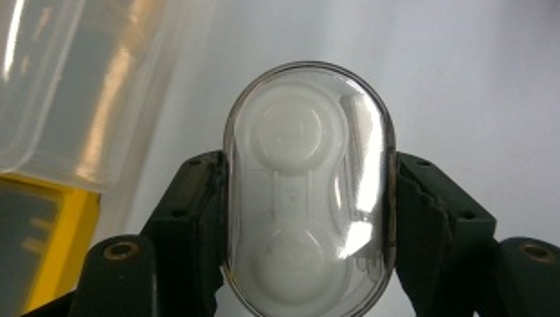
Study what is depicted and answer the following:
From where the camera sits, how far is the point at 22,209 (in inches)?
8.42

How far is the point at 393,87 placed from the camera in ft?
0.89

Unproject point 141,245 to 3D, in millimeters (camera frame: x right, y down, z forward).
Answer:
(-23, 15, 65)

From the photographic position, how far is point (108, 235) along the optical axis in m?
0.26

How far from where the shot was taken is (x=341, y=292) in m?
0.08

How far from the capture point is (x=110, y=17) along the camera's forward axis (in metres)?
0.25

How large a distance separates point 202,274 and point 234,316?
0.19m

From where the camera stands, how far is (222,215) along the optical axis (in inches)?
3.29

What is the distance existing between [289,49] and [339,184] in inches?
8.63

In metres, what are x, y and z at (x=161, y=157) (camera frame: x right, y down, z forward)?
(-0.084, -0.001, 0.274)

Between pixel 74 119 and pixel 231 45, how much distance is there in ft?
0.39

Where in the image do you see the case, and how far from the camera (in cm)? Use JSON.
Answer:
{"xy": [307, 197], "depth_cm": 8.1}

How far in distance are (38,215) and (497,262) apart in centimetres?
24.4

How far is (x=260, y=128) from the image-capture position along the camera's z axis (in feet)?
0.28

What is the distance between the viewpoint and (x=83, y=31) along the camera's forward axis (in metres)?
0.23

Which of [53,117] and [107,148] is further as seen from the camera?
[107,148]

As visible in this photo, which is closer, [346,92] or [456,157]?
[346,92]

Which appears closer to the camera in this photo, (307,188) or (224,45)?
(307,188)
